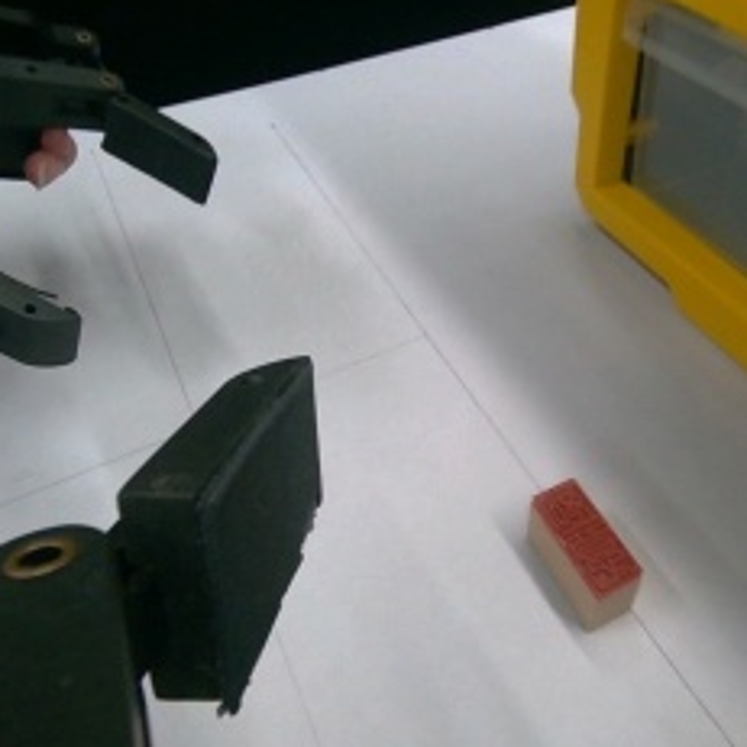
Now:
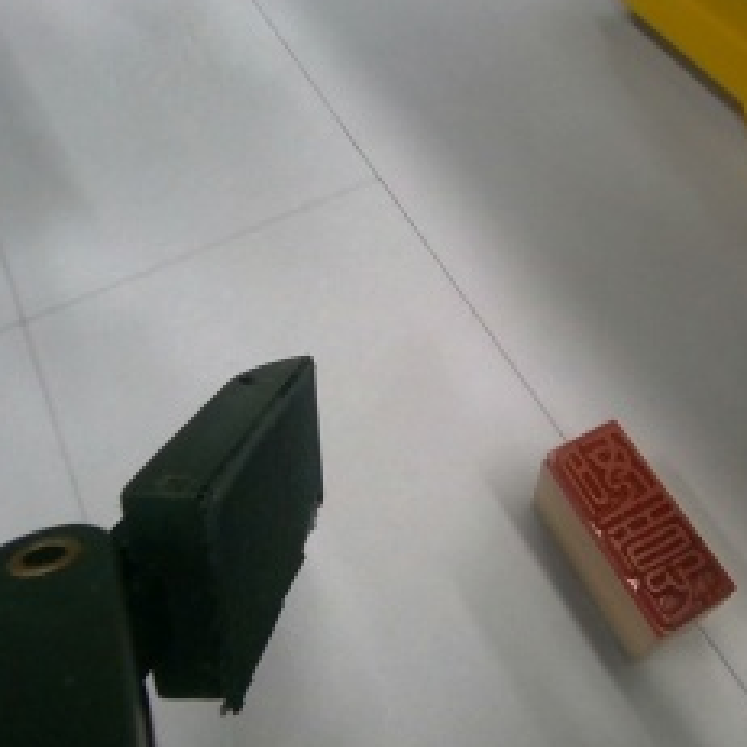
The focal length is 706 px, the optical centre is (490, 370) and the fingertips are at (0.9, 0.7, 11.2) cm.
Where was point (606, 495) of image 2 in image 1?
[567, 519]
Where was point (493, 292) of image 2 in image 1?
[501, 405]
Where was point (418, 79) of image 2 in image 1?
[453, 269]
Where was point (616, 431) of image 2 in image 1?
[574, 484]
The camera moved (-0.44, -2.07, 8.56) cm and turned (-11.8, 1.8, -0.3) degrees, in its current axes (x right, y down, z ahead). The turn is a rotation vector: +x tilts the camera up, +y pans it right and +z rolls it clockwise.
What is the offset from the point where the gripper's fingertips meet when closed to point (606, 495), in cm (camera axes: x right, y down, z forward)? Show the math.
In image 1: (567, 519)
Lens distortion: small
Without the rotation = (567, 519) rotated by (11.8, -1.8, 0.3) degrees = (543, 372)
Shift in y = 372 − 495 = -123 px
Pixels from centre = 372 − 370 = 2 px
Depth = (focal length × move down − pixels from centre × move ahead) ÷ shift = (706 × (-2.07) − 2 × 8.56) ÷ (-123) = (-1461.42 − 17.12) ÷ (-123) = -1478.54 ÷ (-123) = 12.0 cm
Right of the camera = (x − centre x) × depth ÷ focal length = (606 − 490) × 12.0 ÷ 706 = 2.0 cm
Down from the camera = (y − centre y) × depth ÷ focal length = (495 − 370) × 12.0 ÷ 706 = 2.1 cm
Offset = (right, down, depth) − fingertips = (2.0, 2.1, 12.0) − (0.9, 0.7, 11.2) = (1.1, 1.4, 0.8) cm
If I closed now, would that point be between the fingertips? maybe
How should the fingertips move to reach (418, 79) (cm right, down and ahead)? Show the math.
In image 1: (453, 269)
Lens distortion: small
Without the rotation = (453, 269) rotated by (11.8, -1.8, 0.3) degrees = (429, 113)
Shift in y = 113 − 79 = 34 px
Pixels from centre = 113 − 370 = -257 px
Depth = (focal length × move down − pixels from centre × move ahead) ÷ shift = (706 × (-2.07) − (-257) × 8.56) ÷ 34 = (-1461.42 − (-2199.92)) ÷ 34 = 738.5 ÷ 34 = 21.7 cm
Right of the camera = (x − centre x) × depth ÷ focal length = (418 − 490) × 21.7 ÷ 706 = -2.2 cm
Down from the camera = (y − centre y) × depth ÷ focal length = (79 − 370) × 21.7 ÷ 706 = -8.9 cm
Offset = (right, down, depth) − fingertips = (-2.2, -8.9, 21.7) − (0.9, 0.7, 11.2) = (-3.1, -9.6, 10.5) cm
If I closed now, would that point be between the fingertips? no
